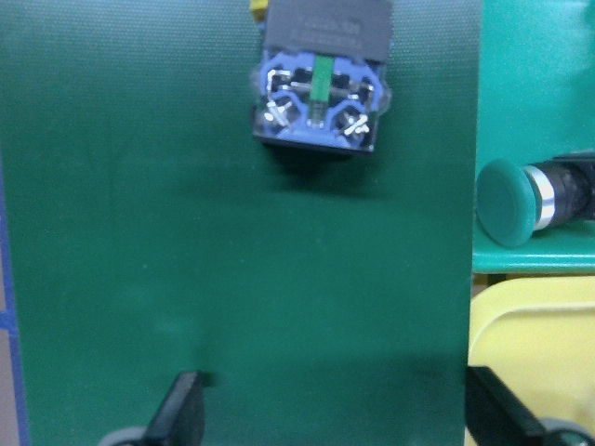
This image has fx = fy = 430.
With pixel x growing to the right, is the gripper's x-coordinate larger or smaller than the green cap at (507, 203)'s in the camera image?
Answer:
Smaller.
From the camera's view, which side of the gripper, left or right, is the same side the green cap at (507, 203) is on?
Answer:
Right.
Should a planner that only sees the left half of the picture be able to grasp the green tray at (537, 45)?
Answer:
No.
